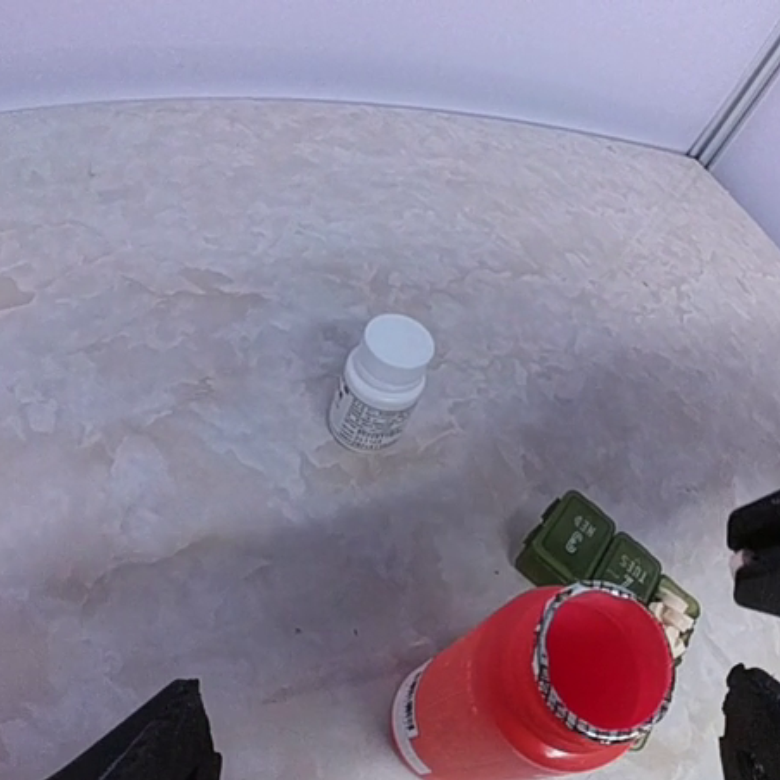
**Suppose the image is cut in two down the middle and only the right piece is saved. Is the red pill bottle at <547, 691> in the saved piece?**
yes

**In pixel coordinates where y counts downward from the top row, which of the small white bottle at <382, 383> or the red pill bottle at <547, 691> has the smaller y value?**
the small white bottle

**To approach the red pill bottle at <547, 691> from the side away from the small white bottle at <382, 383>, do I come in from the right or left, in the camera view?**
right

